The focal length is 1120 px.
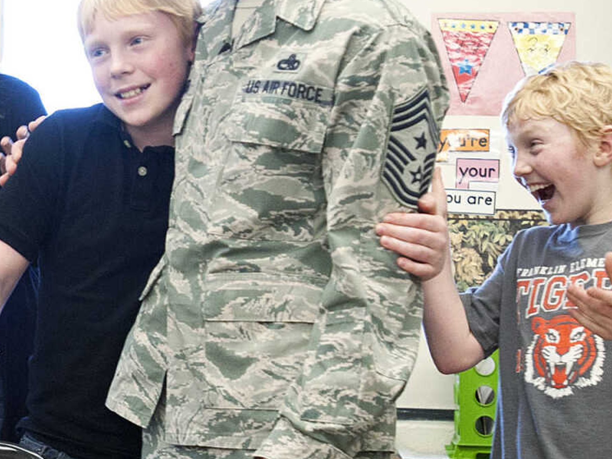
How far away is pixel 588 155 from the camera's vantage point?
69.0 inches

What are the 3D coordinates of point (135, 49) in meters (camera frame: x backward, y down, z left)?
(-1.57, -0.25, 0.24)

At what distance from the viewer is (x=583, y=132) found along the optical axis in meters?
1.75

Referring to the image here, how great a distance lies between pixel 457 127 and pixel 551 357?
4.71ft

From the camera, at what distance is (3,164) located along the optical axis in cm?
183

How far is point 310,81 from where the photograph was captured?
4.28ft

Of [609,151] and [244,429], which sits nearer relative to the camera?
[244,429]

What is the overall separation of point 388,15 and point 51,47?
2.30 m

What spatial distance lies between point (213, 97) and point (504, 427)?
0.76 m

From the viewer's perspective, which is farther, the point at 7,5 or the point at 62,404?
the point at 7,5

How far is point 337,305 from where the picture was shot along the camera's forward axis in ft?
4.12

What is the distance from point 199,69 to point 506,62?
1717 mm

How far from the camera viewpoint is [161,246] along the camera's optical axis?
1.57 m

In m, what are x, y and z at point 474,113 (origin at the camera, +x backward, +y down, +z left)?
(-3.07, -0.32, -0.47)

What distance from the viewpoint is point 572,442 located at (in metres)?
1.65

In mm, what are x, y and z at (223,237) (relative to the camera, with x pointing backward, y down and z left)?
(-1321, 9, 96)

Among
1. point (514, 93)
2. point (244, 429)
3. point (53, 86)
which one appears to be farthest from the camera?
point (53, 86)

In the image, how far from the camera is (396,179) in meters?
1.31

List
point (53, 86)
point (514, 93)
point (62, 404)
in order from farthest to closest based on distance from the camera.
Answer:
point (53, 86) → point (514, 93) → point (62, 404)

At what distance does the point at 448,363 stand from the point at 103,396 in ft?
1.86

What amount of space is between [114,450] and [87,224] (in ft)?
1.01

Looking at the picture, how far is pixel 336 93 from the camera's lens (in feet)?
4.28

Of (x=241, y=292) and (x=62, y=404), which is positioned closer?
(x=241, y=292)
